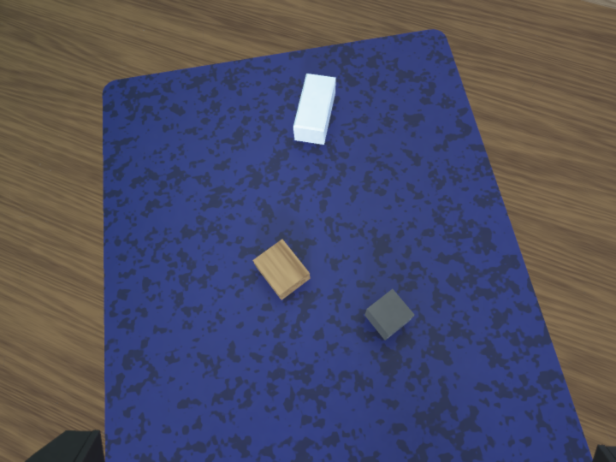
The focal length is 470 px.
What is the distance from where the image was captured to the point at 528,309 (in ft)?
1.11

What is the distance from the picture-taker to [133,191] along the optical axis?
15.20 inches

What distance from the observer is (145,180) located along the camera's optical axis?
389 mm

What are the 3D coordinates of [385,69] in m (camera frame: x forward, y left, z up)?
(0.419, -0.069, 0.143)

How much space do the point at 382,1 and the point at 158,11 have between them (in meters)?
0.21

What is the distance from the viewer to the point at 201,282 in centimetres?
35.6

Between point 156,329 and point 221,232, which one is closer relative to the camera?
point 156,329

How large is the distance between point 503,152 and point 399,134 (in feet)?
0.28

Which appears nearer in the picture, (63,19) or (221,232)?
(221,232)

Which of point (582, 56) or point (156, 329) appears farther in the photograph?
point (582, 56)

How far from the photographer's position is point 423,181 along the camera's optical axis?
37.8 cm

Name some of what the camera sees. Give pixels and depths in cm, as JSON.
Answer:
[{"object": "block", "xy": [314, 109], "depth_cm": 38.1}, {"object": "cube", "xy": [388, 314], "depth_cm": 31.9}]

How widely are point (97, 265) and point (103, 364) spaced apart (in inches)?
2.98

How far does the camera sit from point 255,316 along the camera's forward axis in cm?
34.5

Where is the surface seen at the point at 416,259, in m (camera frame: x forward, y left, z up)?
(0.355, -0.081, -0.022)

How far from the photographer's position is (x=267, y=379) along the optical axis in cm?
32.9

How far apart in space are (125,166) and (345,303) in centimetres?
21.4

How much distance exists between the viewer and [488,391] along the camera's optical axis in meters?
0.32
